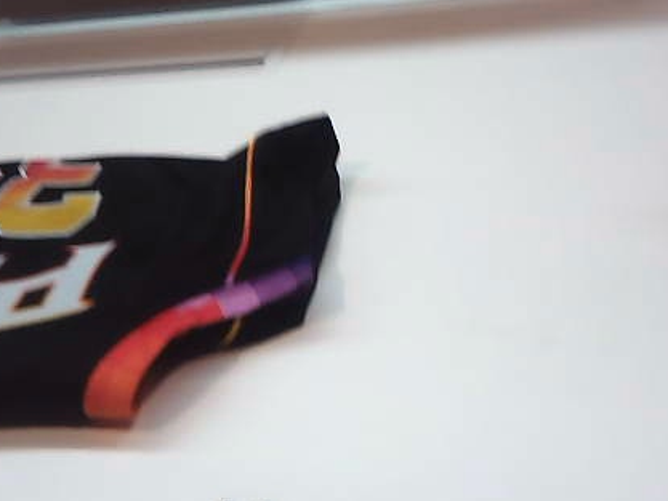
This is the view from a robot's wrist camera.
What is the direct line distance between the jersey at [55, 287] and the spot at pixel [356, 295]?
=> 16.2 centimeters.
What distance separates the spot at pixel [662, 413] from the spot at pixel [636, 352]?
=> 3.2 centimeters.
